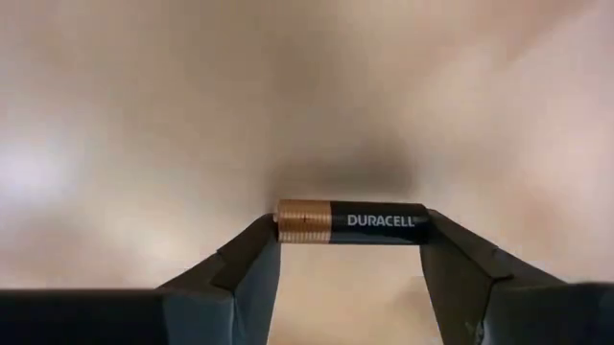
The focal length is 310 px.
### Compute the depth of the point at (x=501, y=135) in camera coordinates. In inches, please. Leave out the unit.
4.2

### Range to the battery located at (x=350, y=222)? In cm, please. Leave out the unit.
9.0

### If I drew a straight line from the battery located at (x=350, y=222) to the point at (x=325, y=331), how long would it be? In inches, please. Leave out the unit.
3.9

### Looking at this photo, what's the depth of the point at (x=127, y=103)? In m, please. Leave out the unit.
0.079

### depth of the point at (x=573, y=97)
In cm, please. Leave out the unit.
10.1

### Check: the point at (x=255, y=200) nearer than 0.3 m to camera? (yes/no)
Yes

